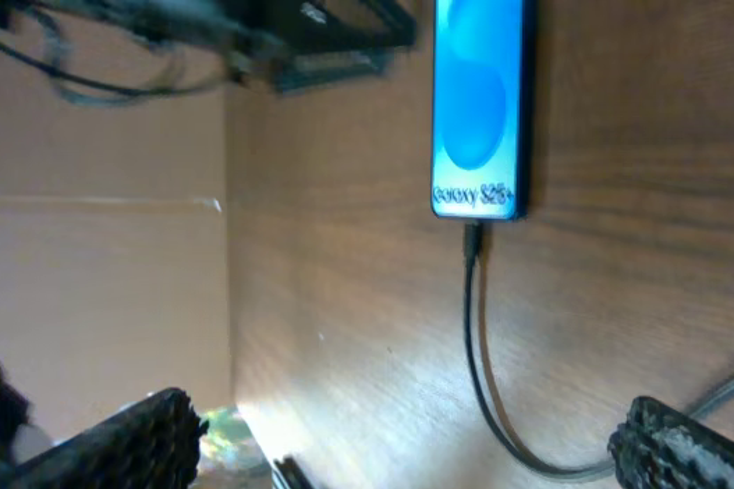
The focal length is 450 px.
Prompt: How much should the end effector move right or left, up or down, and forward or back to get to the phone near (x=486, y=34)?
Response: 3.7 centimeters to the right, 7.6 centimeters up, 18.5 centimeters forward

